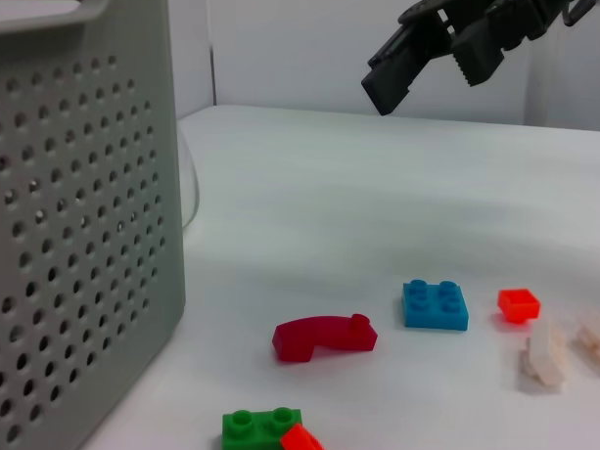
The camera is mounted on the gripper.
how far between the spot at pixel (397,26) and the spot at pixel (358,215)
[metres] 0.369m.
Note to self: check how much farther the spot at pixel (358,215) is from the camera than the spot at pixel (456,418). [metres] 0.202m.
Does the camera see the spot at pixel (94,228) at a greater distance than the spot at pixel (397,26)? No.
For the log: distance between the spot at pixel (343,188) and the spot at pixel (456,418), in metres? 0.282m.
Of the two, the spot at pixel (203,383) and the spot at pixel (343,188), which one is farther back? The spot at pixel (343,188).
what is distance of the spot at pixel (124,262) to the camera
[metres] 0.237m.
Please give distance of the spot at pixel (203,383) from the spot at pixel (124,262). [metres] 0.071m.
